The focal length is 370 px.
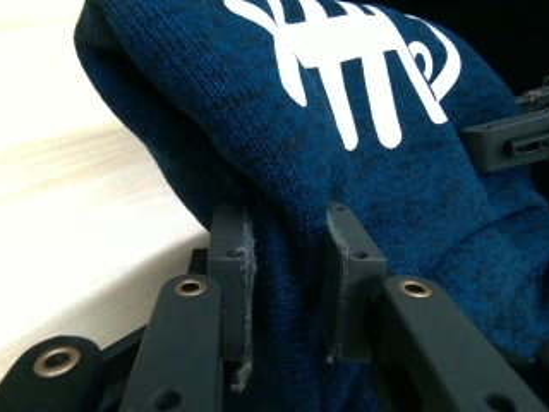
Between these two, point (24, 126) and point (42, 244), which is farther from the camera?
point (24, 126)

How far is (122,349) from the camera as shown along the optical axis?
64mm

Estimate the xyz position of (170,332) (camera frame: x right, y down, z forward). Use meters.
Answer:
(-0.016, 0.020, 0.057)

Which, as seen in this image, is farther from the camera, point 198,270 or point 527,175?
point 527,175

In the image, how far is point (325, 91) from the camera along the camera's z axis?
128 millimetres

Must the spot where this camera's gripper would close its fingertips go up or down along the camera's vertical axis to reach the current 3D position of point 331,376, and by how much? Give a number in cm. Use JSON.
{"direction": "down", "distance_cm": 3.7}

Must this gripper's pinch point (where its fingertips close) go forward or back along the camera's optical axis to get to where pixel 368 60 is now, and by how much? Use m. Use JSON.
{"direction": "forward", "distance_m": 0.030}

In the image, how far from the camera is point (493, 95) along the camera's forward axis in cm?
20.1

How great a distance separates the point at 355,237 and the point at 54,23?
26.1 centimetres

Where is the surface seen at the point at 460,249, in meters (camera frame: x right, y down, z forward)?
(0.083, 0.020, 0.174)

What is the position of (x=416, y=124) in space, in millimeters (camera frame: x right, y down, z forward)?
(59, -34, 162)

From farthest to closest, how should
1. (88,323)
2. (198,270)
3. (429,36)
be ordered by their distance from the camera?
(429,36) → (88,323) → (198,270)

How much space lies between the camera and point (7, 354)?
137 millimetres

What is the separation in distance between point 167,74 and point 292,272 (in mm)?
53

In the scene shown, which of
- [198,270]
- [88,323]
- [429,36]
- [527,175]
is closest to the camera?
[198,270]

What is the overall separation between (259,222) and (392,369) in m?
0.044

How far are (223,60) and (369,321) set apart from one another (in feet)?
0.206

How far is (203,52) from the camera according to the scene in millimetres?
78

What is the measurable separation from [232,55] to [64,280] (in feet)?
0.438

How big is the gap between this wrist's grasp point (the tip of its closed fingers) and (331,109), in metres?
0.048

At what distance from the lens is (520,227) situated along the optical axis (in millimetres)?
198

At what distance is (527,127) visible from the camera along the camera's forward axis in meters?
0.187

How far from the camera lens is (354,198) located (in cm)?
13.3

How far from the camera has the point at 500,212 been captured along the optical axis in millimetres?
199

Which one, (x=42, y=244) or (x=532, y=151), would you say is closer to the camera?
(x=42, y=244)

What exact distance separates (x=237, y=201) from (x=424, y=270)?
0.096m

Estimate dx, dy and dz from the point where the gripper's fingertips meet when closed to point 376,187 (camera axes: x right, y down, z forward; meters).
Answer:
(0.037, -0.014, 0.029)
